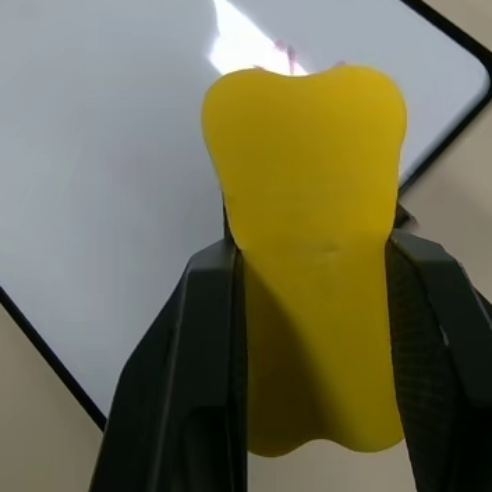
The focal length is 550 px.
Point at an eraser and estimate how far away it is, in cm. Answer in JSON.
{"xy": [307, 287], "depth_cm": 9.4}
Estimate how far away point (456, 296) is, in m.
0.072
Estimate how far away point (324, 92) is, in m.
0.095
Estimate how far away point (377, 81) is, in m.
0.097
